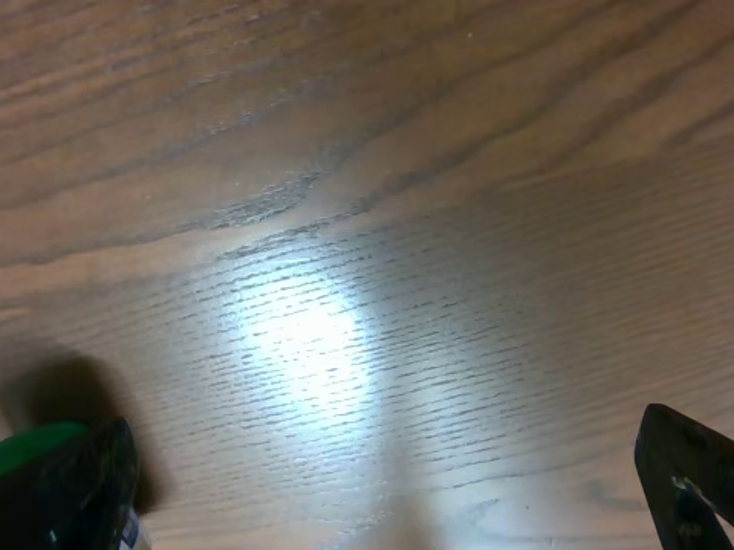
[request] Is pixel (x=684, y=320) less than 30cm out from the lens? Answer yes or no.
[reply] yes
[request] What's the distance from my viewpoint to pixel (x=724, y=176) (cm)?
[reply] 20.1
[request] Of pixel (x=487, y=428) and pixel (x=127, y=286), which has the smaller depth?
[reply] pixel (x=127, y=286)
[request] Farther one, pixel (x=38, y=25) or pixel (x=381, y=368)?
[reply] pixel (x=381, y=368)
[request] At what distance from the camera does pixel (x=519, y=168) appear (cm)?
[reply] 20.0
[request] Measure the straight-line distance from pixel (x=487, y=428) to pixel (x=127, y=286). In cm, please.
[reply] 18.9
